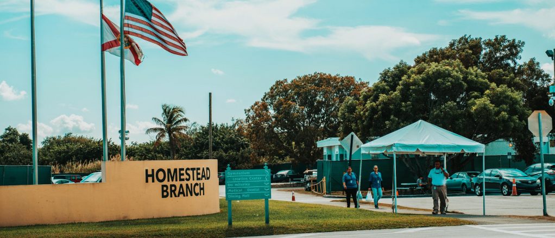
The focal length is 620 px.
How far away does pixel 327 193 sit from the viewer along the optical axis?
120ft

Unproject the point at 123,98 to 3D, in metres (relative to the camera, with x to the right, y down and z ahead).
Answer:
(-4.68, -0.63, 18.72)

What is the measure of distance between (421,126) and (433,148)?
1388 mm

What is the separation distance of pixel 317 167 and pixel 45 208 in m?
24.2

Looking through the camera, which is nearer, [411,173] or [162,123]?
[411,173]

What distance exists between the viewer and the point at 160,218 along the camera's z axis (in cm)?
1823

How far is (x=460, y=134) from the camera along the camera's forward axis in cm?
3519

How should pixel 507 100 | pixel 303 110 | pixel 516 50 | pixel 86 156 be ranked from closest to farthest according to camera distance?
pixel 507 100 → pixel 516 50 → pixel 303 110 → pixel 86 156

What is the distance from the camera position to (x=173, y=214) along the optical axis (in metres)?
18.9

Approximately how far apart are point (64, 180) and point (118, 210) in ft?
63.6

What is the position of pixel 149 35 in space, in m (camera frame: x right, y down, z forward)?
(-3.84, -2.51, 18.45)

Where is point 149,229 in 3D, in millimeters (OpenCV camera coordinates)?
(-3125, 2676, 15031)

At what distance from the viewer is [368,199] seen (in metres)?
25.1

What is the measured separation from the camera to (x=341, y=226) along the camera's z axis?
15.2 meters

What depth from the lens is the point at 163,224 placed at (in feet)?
54.3

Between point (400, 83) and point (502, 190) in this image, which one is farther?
point (400, 83)

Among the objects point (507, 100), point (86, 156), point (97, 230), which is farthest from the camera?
point (86, 156)

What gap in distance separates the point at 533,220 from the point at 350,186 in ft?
23.6

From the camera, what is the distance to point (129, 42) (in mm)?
19328

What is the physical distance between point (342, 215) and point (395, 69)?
74.5 feet

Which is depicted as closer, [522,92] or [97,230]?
[97,230]

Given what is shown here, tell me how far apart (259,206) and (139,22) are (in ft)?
26.9

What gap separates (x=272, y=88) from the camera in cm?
5631
